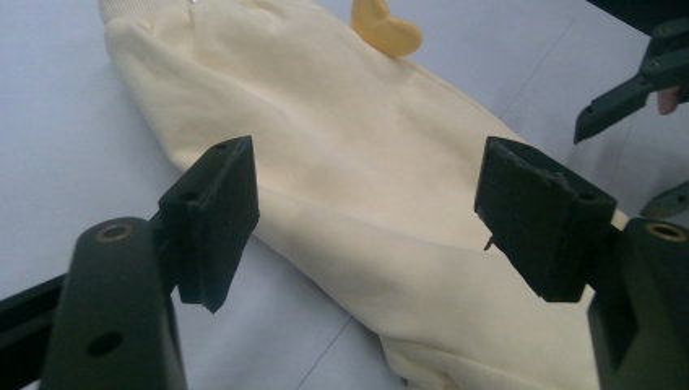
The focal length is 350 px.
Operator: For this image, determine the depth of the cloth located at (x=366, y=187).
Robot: Around 18.7 centimeters.
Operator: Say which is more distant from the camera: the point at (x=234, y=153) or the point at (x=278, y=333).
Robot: The point at (x=278, y=333).
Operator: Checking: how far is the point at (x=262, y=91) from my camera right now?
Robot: Around 18.4 centimeters.
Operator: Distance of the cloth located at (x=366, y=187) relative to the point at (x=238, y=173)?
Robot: Around 10.0 centimeters.
